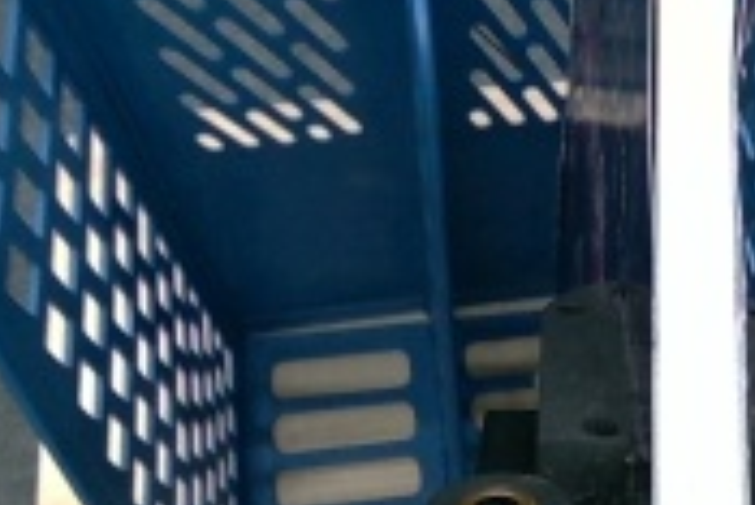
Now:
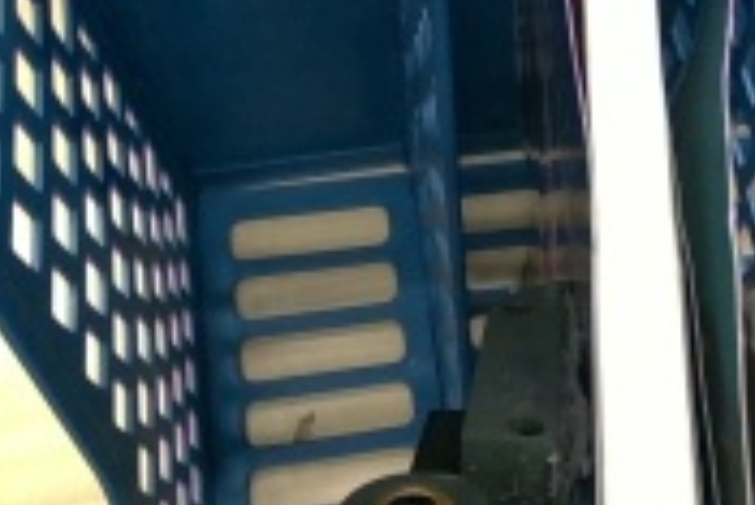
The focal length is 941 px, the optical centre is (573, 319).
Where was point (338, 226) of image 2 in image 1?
[365, 368]
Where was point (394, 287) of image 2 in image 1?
[413, 425]
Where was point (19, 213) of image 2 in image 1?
[112, 423]
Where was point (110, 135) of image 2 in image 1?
[177, 321]
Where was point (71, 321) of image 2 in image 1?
[145, 500]
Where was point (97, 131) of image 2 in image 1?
[168, 324]
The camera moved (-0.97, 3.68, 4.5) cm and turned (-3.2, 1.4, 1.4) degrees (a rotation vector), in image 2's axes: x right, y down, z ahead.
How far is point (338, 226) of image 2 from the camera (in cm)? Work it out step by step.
Same point in image 1: (365, 368)
Lens distortion: small
With the camera's turn undone = (365, 368) rotated by (3.2, -1.4, -1.4) degrees = (342, 321)
Disparity in y = 321 - 226 = 95 px
Pixels from centre = 321 - 319 = 2 px
Depth = (focal length * move down - pixels from centre * move ahead) / disparity = (941 * 3.68 - 2 * 4.5) / 95 = (3462.88 - 9) / 95 = 3453.88 / 95 = 36.4 cm
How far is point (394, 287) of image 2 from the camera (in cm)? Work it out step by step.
Same point in image 1: (413, 425)
Lens distortion: small
With the camera's turn undone = (413, 425) rotated by (3.2, -1.4, -1.4) degrees = (392, 377)
Disparity in y = 377 - 287 = 90 px
Pixels from centre = 377 - 319 = 58 px
Depth = (focal length * move down - pixels from centre * move ahead) / disparity = (941 * 3.68 - 58 * 4.5) / 90 = (3462.88 - 261) / 90 = 3201.88 / 90 = 35.6 cm
